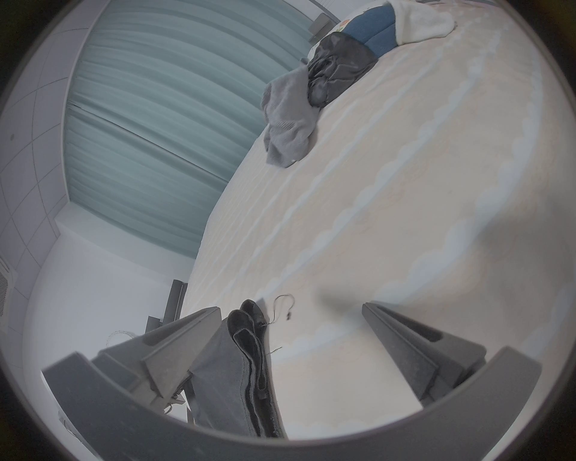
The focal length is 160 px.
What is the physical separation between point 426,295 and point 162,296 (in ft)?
9.615

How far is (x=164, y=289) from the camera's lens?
199.5 centimetres

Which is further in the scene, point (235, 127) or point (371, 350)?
point (235, 127)

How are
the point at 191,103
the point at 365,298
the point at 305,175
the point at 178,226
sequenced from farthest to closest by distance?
the point at 178,226, the point at 191,103, the point at 305,175, the point at 365,298

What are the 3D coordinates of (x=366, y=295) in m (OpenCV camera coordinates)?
(0.054, 0.044, 0.095)

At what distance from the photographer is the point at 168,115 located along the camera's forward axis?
964mm

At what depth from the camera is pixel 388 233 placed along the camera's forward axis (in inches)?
3.87

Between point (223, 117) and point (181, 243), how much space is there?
1.851 m

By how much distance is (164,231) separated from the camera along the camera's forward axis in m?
1.862

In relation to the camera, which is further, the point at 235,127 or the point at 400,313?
the point at 235,127

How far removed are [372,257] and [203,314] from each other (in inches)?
4.56

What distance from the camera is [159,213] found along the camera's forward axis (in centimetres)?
164.9

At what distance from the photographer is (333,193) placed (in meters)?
0.161

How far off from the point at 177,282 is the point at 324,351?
2653mm

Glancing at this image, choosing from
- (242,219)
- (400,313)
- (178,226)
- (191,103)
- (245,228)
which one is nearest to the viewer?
(400,313)

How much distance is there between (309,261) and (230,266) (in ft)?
0.789

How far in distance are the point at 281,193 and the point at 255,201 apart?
0.122 meters

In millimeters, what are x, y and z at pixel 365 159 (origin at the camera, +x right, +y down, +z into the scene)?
(78, -72, 139)

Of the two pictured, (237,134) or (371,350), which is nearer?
(371,350)

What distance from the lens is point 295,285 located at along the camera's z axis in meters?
0.152

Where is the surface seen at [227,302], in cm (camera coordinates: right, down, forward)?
(-11.4, 13.8, 27.1)

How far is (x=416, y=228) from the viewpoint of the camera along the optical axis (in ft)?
0.272

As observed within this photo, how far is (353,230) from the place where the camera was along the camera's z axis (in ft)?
0.405
